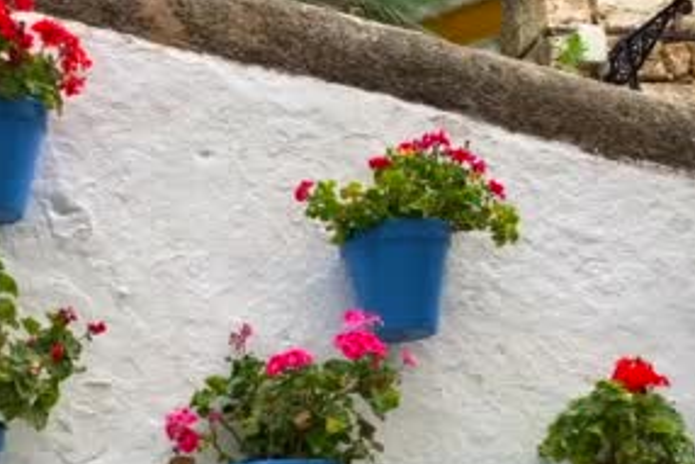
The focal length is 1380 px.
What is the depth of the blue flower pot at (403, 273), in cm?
221.3
